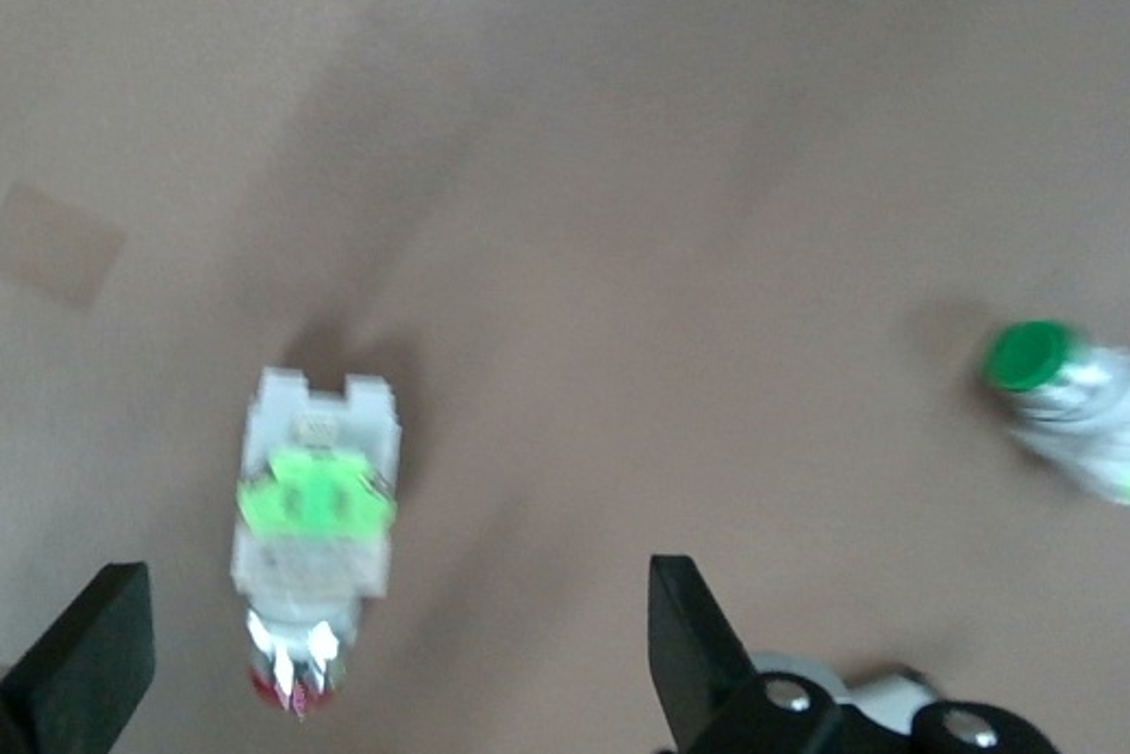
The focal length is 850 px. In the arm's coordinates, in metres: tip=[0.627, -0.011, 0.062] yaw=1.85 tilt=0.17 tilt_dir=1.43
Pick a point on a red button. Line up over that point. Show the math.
Red button: at (300, 696)
Where the gripper would land: (388, 481)
Error right in the picture ≈ -0.024 m
Error up in the picture ≈ -0.052 m
Picture right, in the arm's axes = (cos(yaw), sin(yaw)) = (cos(1.85), sin(1.85)) = (-0.276, 0.961)
Picture up, in the arm's axes = (-sin(yaw), cos(yaw)) = (-0.961, -0.276)
Move = error right × picture right + error up × picture up = -0.024 × (-0.276, 0.961) + (-0.052) × (-0.961, -0.276) = (0.057, -0.009) m
New position = tip + move = (0.627, -0.011) + (0.057, -0.009) = (0.684, -0.020) m
Distance to move = √(0.057² + (-0.009)²) = 0.058 m
Lined up to begin with (within 0.02 m)? 0.058 ≥ 0.02, so no
